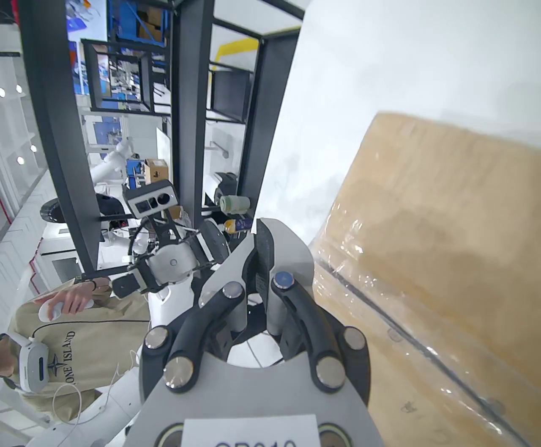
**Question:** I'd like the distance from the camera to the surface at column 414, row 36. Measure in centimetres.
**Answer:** 22.9

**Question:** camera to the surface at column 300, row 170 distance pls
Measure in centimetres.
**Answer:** 44.5

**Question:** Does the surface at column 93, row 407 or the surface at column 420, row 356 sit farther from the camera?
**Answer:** surface at column 93, row 407

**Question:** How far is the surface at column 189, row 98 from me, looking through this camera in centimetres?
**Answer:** 57.3

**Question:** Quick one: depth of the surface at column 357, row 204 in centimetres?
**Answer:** 15.5

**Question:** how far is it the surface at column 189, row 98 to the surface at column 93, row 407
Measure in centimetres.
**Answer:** 78.3

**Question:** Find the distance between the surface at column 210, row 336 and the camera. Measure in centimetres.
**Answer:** 7.0

